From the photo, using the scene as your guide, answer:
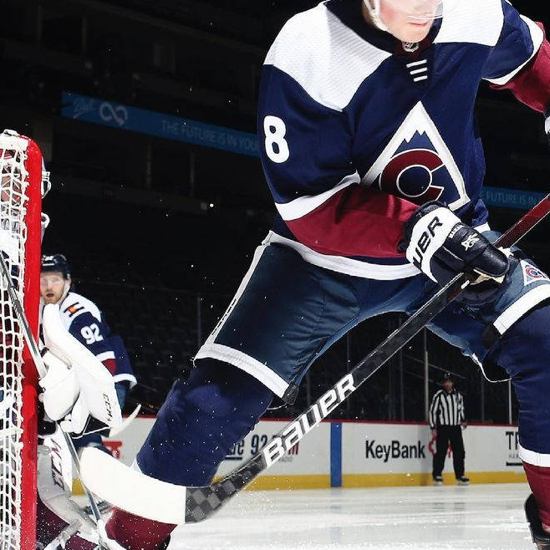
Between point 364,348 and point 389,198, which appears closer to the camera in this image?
point 389,198

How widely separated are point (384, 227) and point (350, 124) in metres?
0.21

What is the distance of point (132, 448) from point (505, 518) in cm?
376

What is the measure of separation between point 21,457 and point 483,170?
1.08m

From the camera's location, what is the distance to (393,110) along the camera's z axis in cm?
218

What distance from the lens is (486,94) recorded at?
21096 millimetres

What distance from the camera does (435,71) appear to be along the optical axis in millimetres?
2208

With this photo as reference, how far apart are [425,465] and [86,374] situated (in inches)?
377

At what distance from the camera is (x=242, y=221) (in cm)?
1641

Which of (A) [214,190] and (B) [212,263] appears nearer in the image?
(B) [212,263]

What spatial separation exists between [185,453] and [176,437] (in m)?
0.03

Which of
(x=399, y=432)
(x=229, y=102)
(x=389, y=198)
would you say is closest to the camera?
(x=389, y=198)

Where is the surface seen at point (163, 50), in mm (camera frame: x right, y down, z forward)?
(-1718, -3463, 18605)

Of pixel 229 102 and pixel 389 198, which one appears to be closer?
pixel 389 198

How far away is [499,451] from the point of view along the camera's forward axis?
12155mm

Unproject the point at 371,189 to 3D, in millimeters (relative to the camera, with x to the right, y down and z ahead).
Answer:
(177, -157, 2195)

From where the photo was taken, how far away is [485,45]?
2294 millimetres

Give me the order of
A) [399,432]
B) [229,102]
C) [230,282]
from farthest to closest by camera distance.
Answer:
1. [229,102]
2. [230,282]
3. [399,432]

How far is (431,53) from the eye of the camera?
2.21 m

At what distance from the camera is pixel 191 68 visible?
18914 mm

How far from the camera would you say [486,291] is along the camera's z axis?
2101 millimetres

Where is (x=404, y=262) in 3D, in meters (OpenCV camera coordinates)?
(0.25, -0.02, 2.29)

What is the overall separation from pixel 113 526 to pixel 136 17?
14.6 meters
